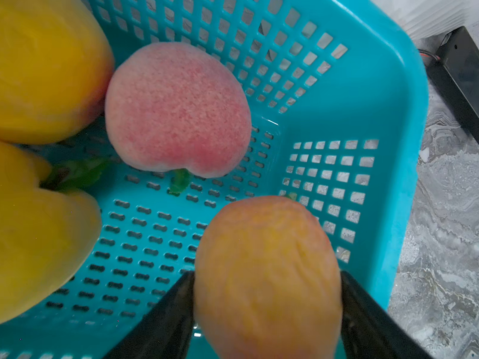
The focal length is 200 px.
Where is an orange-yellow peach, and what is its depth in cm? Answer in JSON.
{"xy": [266, 280], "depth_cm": 7.1}
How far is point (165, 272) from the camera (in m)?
0.16
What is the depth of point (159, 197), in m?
0.16
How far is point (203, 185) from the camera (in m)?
0.17
